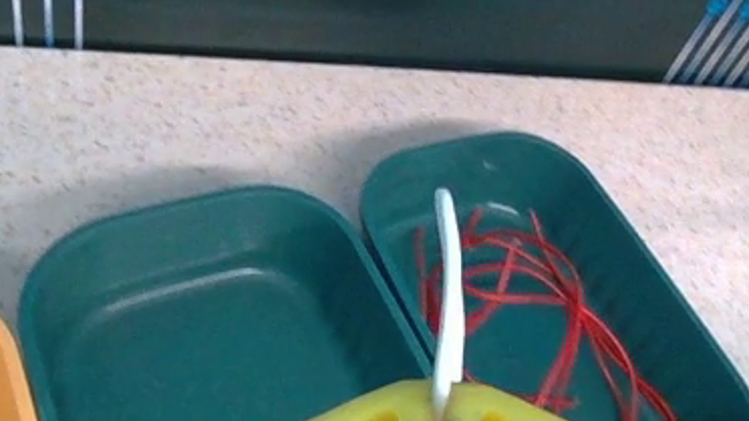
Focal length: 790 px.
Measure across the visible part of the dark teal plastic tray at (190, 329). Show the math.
Real size ≈ 16.6 cm
Opposite edges: (40, 418), (360, 243)
Apparent size = √((360 - 40)² + (418 - 243)²) = 365 px
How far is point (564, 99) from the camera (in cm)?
65.8
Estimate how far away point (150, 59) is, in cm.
54.4
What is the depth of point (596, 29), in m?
0.654
